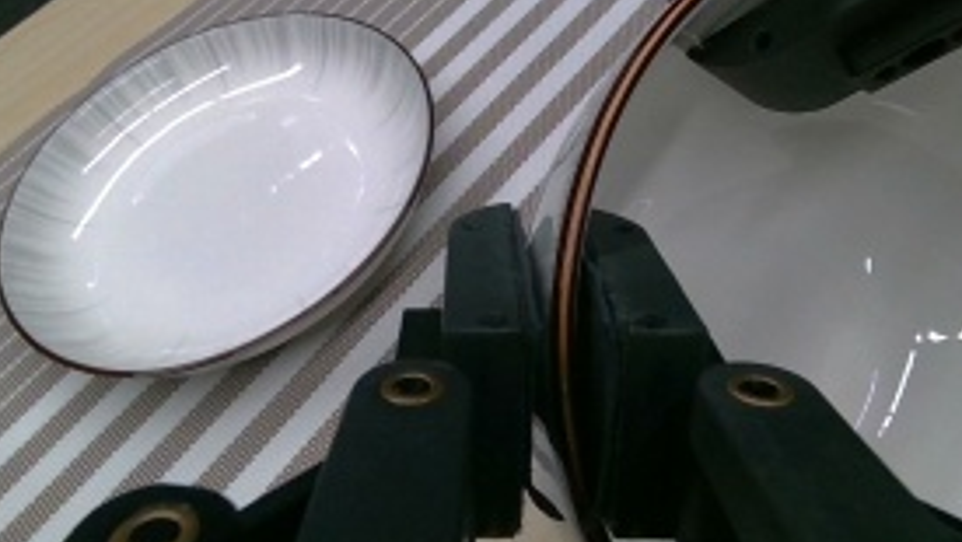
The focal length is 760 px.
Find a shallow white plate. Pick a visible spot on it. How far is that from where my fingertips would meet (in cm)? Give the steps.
Where the fingertips would meet: pixel (540, 285), depth ~ 11.4 cm
Shallow white plate: pixel (211, 208), depth ~ 32.0 cm
Ahead = object depth - fingertip depth = 32.0 - 11.4 = 20.6 cm
Right of the fingertips ~ -12.1 cm
Down from the fingertips ~ -1.9 cm
Total distance = sqrt(ahead**2 + right**2 + down**2) = sqrt(20.6**2 + (-12.1)**2 + (-1.9)**2) = 24.0 cm
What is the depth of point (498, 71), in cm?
34.3
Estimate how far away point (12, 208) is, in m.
0.308
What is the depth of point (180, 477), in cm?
25.6
